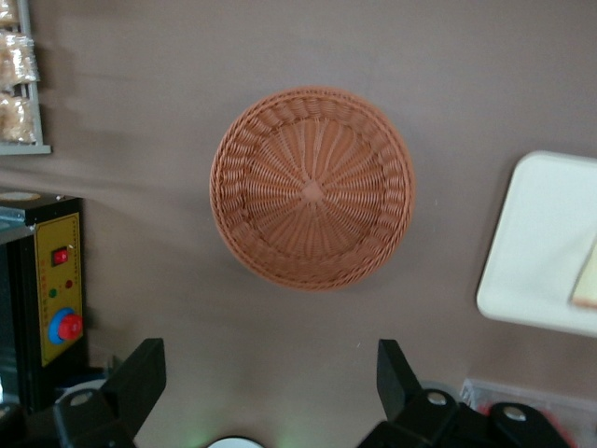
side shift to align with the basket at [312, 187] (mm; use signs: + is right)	33
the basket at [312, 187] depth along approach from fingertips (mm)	413
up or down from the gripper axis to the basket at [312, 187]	up
